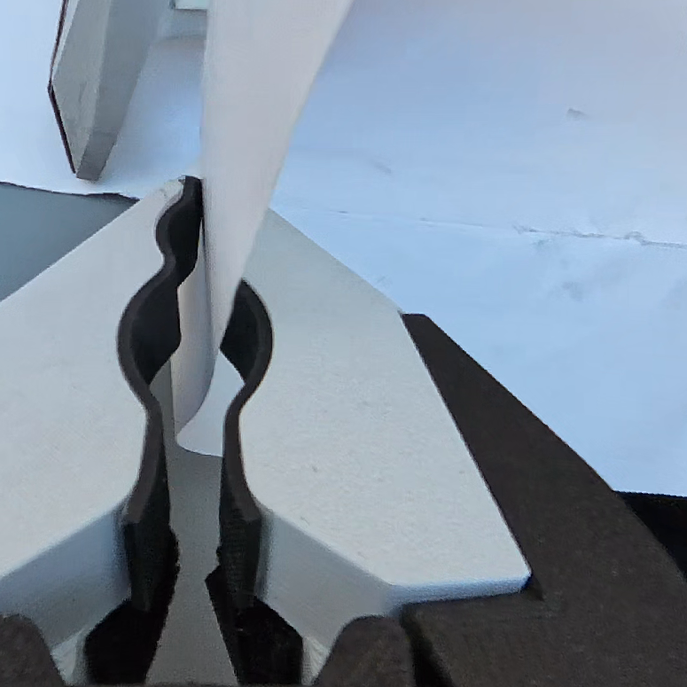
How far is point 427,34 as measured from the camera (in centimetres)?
20.7

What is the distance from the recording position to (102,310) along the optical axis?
93mm

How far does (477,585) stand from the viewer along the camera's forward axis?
0.233ft

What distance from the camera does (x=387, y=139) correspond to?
0.200m

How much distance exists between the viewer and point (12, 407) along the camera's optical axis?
3.08 inches

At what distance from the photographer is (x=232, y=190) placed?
0.100 metres

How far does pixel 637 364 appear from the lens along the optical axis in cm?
23.3

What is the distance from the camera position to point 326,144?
193 mm

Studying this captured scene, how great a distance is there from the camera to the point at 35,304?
9.2cm

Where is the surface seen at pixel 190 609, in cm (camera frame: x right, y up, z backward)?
(-3.9, -6.2, -17.7)
